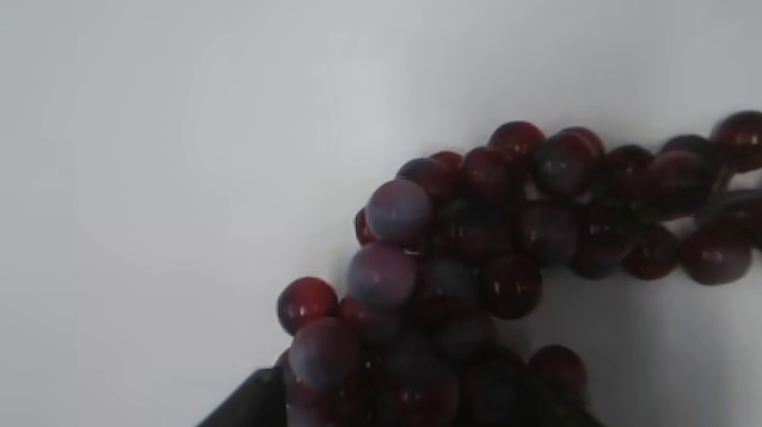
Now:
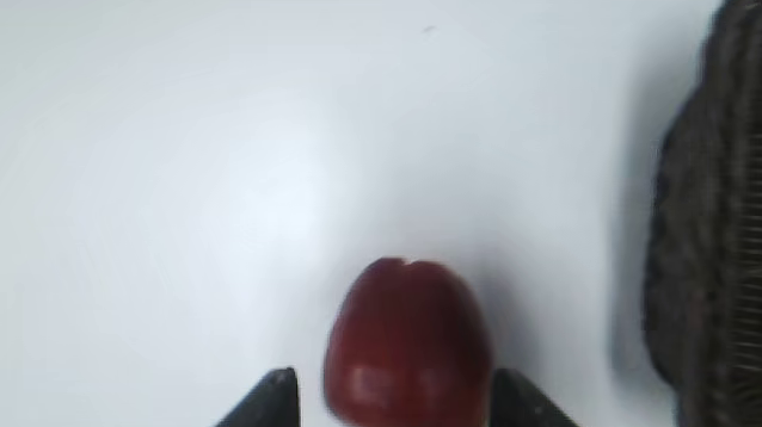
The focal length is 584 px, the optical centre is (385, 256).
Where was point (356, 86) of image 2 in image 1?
out of view
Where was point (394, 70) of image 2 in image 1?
out of view
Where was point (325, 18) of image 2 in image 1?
out of view
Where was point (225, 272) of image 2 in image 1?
out of view
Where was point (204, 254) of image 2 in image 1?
out of view
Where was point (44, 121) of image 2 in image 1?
out of view
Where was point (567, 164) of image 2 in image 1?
out of view
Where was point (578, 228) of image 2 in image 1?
out of view
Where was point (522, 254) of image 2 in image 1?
out of view
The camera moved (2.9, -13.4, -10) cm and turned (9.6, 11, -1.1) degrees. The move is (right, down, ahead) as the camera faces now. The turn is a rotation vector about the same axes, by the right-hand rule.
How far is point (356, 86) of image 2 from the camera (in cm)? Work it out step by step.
In image 1: out of view, so can't triangulate
Depth ≈ 26.9 cm
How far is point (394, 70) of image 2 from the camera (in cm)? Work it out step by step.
In image 1: out of view, so can't triangulate
Depth ≈ 26.8 cm
